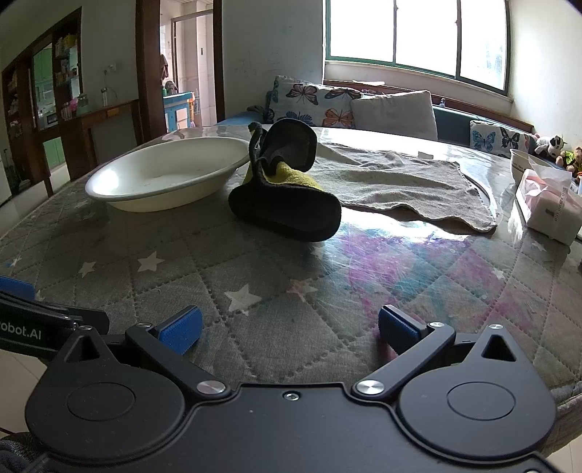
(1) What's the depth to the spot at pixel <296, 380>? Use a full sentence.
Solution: From the viewpoint of this photo, the spot at pixel <296, 380> is 12.4cm away.
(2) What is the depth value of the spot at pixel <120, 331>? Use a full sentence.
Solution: From where the picture was taken, the spot at pixel <120, 331> is about 14.2cm away.
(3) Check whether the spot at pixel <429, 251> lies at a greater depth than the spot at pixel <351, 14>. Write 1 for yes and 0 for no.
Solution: 0
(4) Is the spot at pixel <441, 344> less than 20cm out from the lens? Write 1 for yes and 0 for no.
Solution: 1
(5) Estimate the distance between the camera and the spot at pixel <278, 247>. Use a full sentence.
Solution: The distance between the camera and the spot at pixel <278, 247> comes out to 22.0cm.
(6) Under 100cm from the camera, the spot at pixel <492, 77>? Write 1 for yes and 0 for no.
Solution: 0
